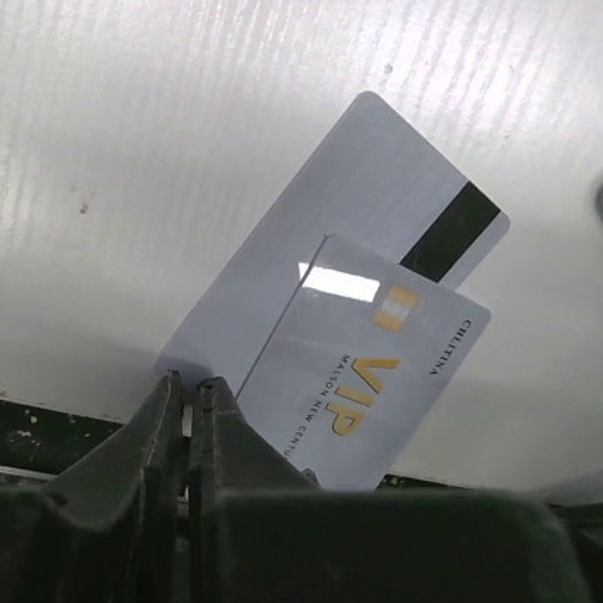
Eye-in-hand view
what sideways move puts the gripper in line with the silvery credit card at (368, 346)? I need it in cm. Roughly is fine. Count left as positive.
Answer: -4
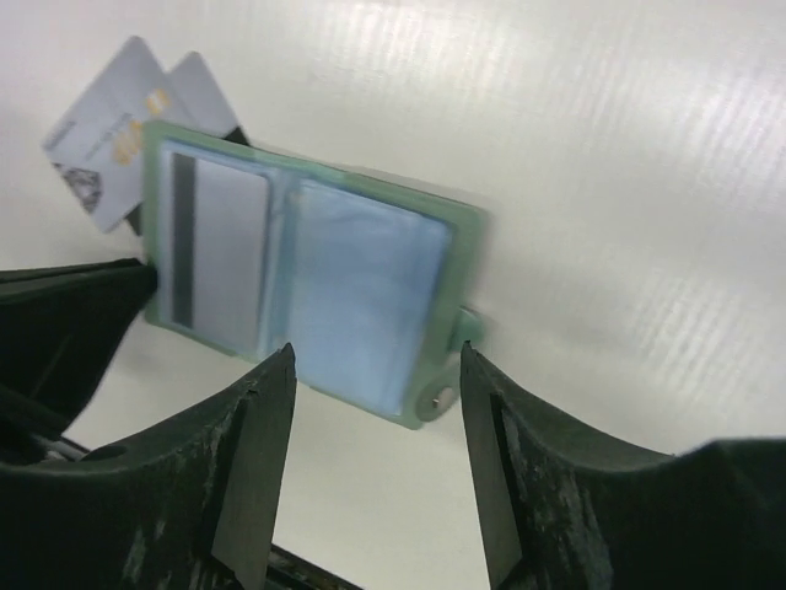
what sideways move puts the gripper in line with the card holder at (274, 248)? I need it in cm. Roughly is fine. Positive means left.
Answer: +5
